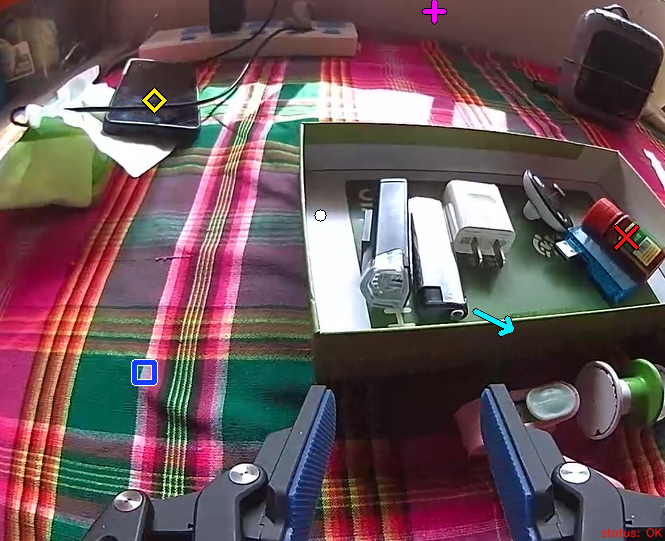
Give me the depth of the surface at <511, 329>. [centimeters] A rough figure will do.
14

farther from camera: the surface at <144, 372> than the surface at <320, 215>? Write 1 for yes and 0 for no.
0

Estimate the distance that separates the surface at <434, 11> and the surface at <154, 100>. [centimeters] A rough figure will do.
41

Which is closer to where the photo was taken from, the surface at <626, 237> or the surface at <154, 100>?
surface at <626, 237>

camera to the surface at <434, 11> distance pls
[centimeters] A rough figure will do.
48

